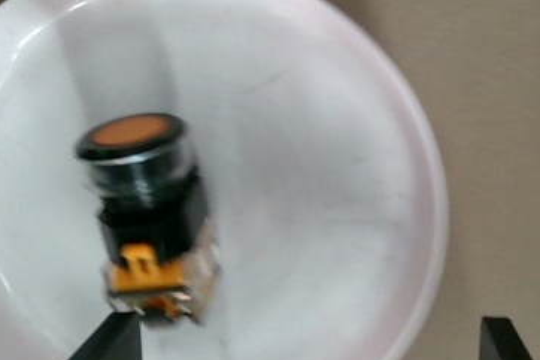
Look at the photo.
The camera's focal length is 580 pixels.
Q: Which way should the switch seen at [142, 208] slide to reach the farther side edge of the photo, left or right?
A: right
Q: Starting from the centre of the picture, which direction leads toward the switch seen at [142, 208], left or right?
A: left
